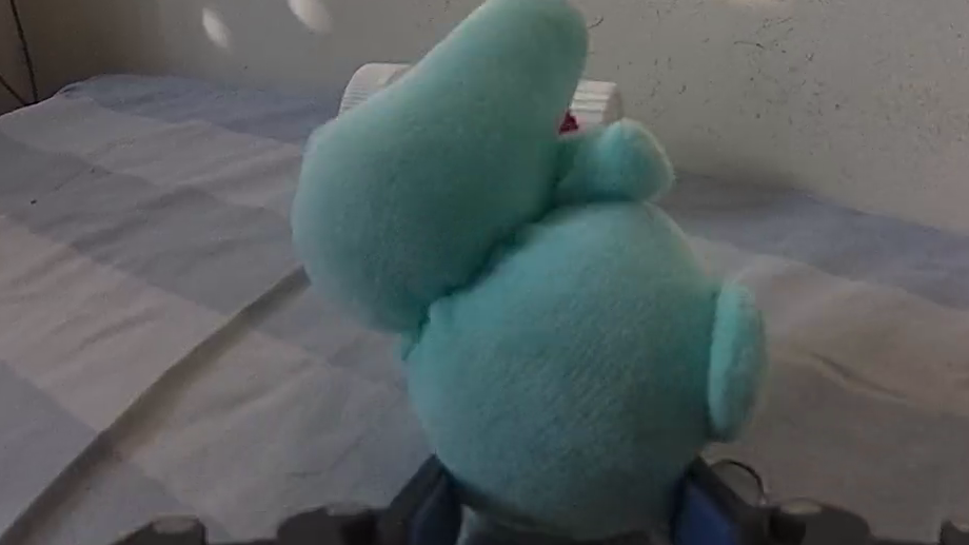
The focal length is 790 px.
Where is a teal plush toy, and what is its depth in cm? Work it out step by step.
Position in the image: (573, 350)
Edges: (398, 80), (678, 476)
Span in the image = √((678 − 398)² + (476 − 80)²) = 485 px
Actual span ≈ 7.7 cm
Distance from the camera = focal length × actual span ÷ span in the image = 790 × 7.7 ÷ 485 = 12.5 cm
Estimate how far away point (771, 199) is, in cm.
31.3
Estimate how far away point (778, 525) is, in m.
0.099
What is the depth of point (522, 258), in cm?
12.2
